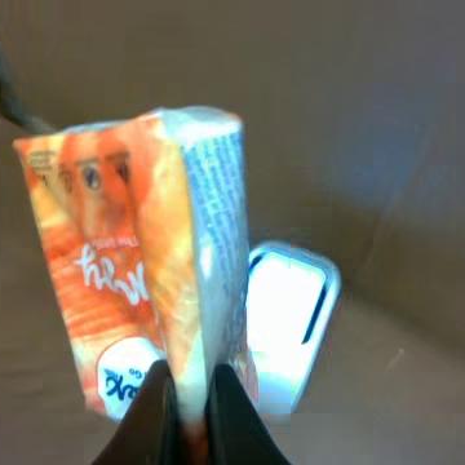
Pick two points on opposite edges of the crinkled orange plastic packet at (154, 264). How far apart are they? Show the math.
Actual size: about 6.0 cm
Edges: (125, 122), (188, 424)
Size in pixels = sqrt((188 - 125)^2 + (424 - 122)^2) = 309 px
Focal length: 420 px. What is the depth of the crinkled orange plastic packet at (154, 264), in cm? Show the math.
Depth = focal length * actual size / size in pixels = 420 * 6.0 / 309 = 8.2 cm
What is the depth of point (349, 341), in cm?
42.2
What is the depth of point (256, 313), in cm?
36.9
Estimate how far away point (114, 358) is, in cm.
10.5
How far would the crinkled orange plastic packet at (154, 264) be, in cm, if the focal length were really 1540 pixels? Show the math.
Depth = focal length * actual size / size in pixels = 1540 * 6.0 / 309 = 29.9 cm
